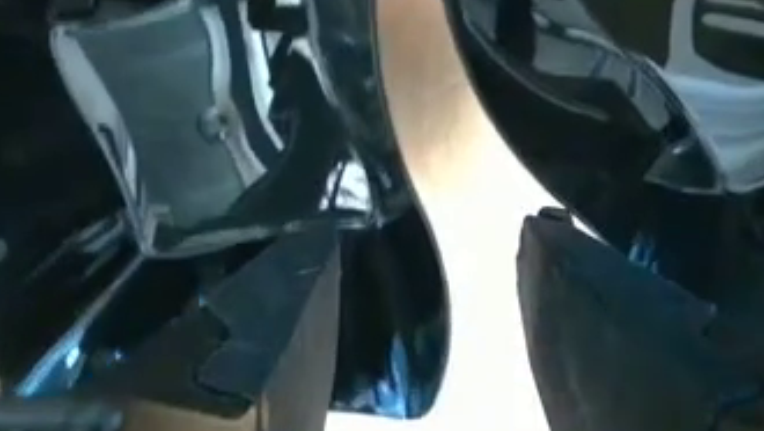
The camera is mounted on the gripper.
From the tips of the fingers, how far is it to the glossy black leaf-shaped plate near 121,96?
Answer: approx. 2.3 inches
